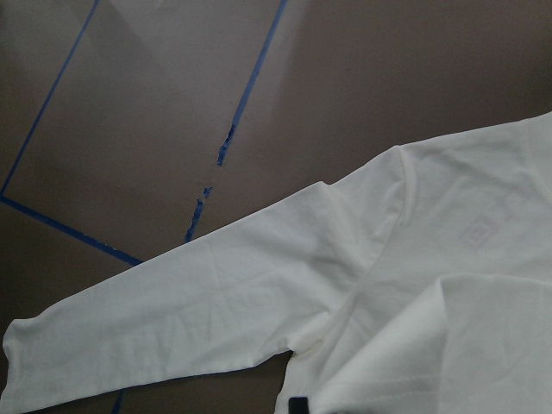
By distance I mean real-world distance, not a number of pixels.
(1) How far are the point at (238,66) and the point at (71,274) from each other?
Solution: 34.8 cm
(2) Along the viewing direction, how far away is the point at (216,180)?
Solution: 46.9 cm
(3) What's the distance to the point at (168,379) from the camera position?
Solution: 41.5 cm
